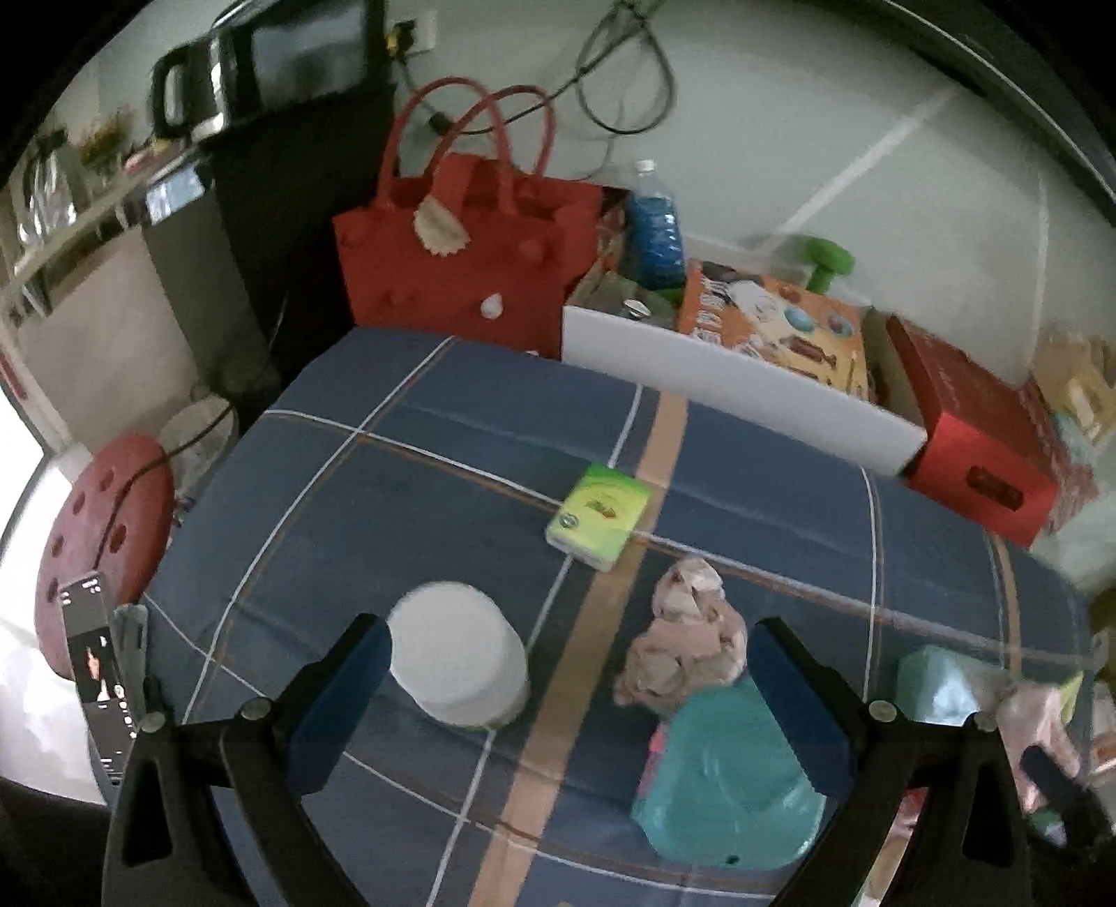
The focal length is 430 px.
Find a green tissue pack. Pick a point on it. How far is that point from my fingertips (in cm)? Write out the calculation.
Where the fingertips would meet: at (564, 603), depth: about 13.1 cm
Green tissue pack: at (598, 504), depth: about 27.7 cm
Ahead = object depth - fingertip depth = 27.7 - 13.1 = 14.6 cm
Right of the fingertips: about 2.2 cm
Down from the fingertips: about -2.6 cm
Total distance = sqrt(ahead^2 + right^2 + down^2) = sqrt(14.6^2 + 2.2^2 + (-2.6)^2) = 15.0 cm
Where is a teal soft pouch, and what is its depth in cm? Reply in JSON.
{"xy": [726, 789], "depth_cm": 13.2}
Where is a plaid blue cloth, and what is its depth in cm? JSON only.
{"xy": [433, 475], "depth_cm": 30.7}
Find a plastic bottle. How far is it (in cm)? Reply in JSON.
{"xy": [457, 663], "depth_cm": 14.7}
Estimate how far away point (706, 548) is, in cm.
28.8
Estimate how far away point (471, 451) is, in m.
0.323
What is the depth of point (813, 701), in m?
0.070
